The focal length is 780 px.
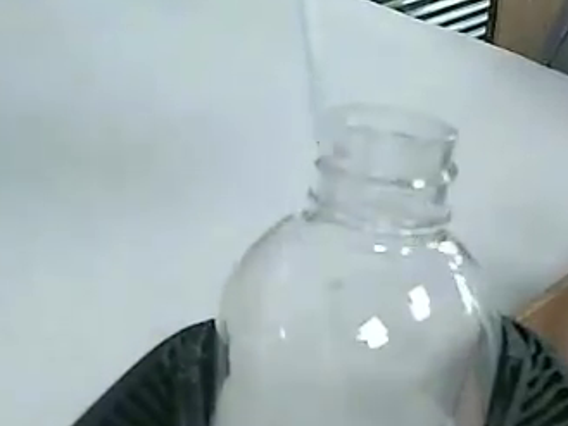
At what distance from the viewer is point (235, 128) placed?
48.4 cm

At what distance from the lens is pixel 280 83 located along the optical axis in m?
0.54

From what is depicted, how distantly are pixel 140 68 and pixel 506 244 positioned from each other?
29.0 centimetres

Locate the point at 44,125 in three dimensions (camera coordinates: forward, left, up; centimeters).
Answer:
(48.3, 14.2, 5.2)

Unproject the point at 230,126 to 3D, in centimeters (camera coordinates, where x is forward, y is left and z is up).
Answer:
(48.6, 3.3, 5.3)

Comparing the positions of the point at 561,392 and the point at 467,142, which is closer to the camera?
the point at 561,392

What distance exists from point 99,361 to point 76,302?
0.129 feet

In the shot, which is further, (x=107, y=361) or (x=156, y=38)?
(x=156, y=38)

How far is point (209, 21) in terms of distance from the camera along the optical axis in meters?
0.62

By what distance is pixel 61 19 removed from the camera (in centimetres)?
61.9

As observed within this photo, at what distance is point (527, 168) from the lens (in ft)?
1.46

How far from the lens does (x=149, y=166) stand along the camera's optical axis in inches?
17.56

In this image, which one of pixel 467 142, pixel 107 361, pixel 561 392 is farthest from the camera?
pixel 467 142

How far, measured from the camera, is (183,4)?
652 millimetres

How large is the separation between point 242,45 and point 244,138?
137 millimetres

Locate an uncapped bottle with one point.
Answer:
[347,361]

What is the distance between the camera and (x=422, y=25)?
629mm

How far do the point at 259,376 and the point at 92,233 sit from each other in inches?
11.38
